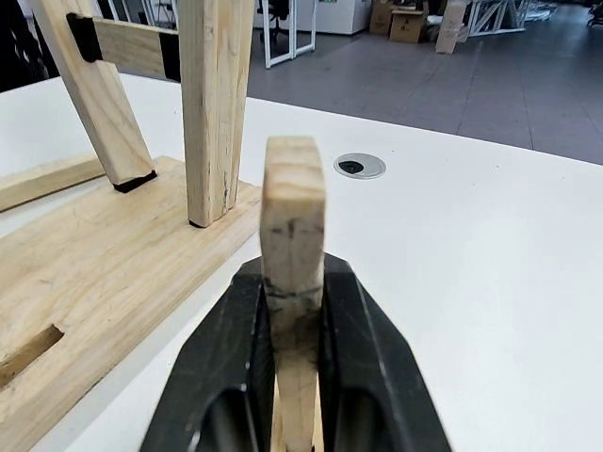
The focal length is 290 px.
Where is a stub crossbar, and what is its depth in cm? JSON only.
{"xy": [293, 199], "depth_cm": 5.7}
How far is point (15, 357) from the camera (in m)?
0.14
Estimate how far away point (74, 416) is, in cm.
14.5
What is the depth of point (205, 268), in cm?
20.1
